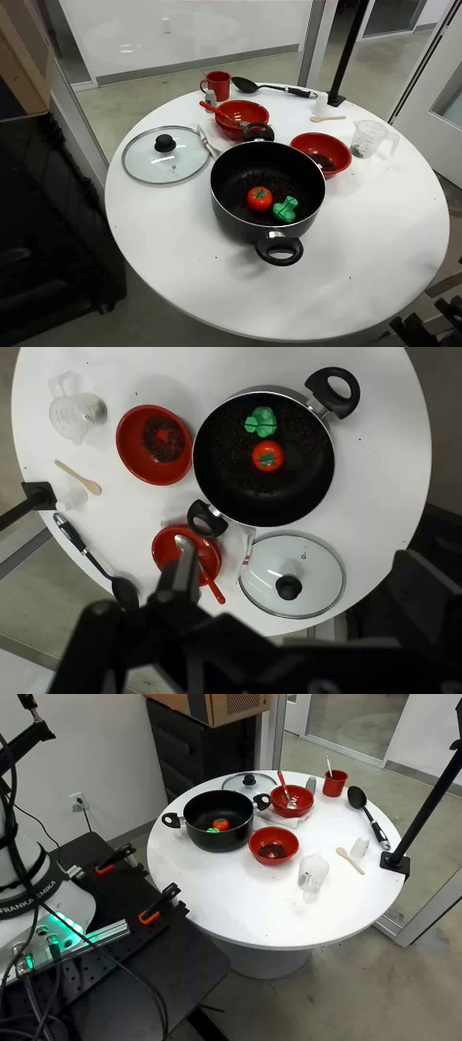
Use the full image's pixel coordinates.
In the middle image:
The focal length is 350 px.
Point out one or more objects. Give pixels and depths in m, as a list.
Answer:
- bowl (131,451): 0.722 m
- worktop (371,505): 0.673 m
- pot (266,501): 0.707 m

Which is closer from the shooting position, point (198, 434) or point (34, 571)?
point (198, 434)

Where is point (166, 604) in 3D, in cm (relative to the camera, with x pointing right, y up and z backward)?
(-2.0, -2.6, -11.0)

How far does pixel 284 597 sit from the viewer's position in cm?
75.9

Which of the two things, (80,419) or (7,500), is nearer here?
(80,419)

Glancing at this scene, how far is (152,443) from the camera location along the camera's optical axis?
2.416 ft

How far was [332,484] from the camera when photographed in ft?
2.21

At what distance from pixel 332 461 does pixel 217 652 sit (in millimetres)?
551

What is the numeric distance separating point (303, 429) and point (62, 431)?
1.712 ft

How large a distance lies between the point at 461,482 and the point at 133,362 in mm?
1157

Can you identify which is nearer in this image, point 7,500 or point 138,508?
point 138,508

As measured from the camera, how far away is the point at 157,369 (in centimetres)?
66.7

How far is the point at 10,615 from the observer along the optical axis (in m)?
2.27

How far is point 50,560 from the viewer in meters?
1.92

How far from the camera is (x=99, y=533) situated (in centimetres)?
91.7

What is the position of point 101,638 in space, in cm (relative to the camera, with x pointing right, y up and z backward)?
(-3.4, -3.1, -9.4)

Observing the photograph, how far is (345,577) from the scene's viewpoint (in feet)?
2.48

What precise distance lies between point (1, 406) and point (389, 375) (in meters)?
1.64
